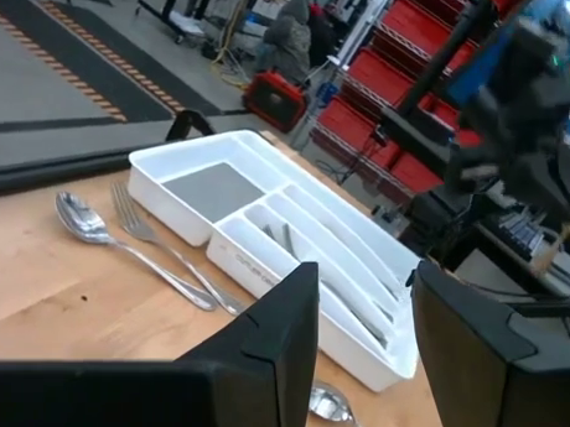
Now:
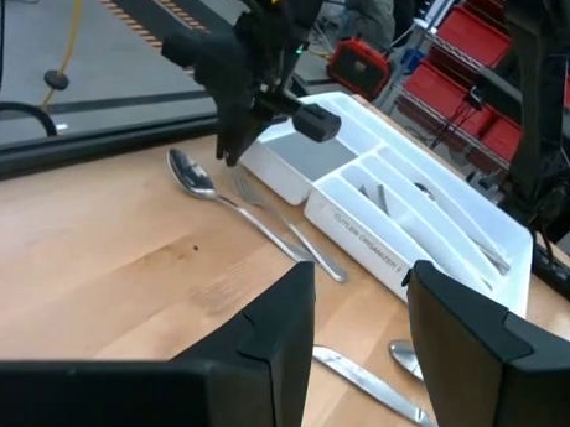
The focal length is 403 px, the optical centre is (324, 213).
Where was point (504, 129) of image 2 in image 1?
[409, 162]
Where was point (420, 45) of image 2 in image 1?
[333, 80]
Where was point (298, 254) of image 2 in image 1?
[199, 297]
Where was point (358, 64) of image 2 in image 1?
[274, 97]
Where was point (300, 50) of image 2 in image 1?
moved
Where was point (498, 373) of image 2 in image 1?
on the gripper
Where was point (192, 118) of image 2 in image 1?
[85, 157]
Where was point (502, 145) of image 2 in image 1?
[408, 177]
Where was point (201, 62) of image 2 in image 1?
moved
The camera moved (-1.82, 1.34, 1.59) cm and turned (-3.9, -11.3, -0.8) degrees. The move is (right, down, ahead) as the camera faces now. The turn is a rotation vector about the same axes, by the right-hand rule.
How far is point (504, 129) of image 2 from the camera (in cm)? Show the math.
In image 1: (409, 162)
Lens distortion: small
Without the rotation = (409, 162) rotated by (3.9, 11.3, 0.8) degrees = (499, 131)
Disparity in x = 499 - 504 = -5 px, too small to triangulate
Depth ≈ 227.1 cm
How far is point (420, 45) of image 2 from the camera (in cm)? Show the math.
In image 1: (333, 80)
Lens distortion: small
Without the rotation = (333, 80) rotated by (3.9, 11.3, 0.8) degrees = (417, 46)
Disparity in x = 417 - 420 = -3 px, too small to triangulate
Depth ≈ 236.0 cm
